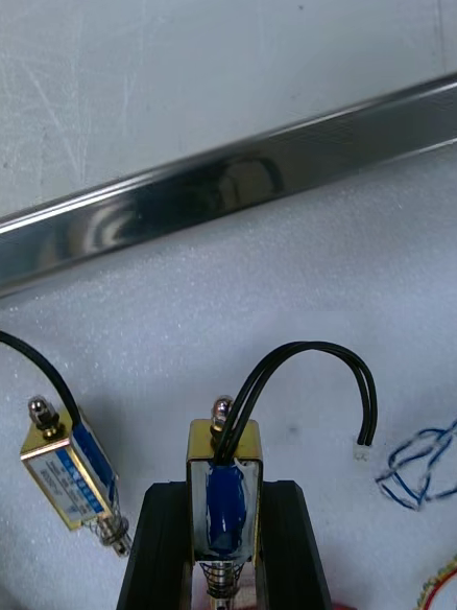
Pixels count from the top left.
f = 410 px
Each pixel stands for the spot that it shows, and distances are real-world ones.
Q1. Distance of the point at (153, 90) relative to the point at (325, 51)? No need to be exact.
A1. distance from the point at (325, 51) to the point at (153, 90) is roughly 4 cm

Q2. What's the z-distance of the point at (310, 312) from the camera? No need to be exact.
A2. Along the camera's viewing axis, the point at (310, 312) is 12 cm out.

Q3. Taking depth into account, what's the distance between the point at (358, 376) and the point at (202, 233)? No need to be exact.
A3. The point at (358, 376) and the point at (202, 233) sit about 6 cm from each other.

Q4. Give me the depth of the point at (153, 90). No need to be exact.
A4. In this image, the depth of the point at (153, 90) is roughly 9 cm.

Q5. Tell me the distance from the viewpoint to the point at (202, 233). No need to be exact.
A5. From the viewpoint of this photo, the point at (202, 233) is 11 cm away.

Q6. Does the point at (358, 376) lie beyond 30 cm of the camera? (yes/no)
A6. No.

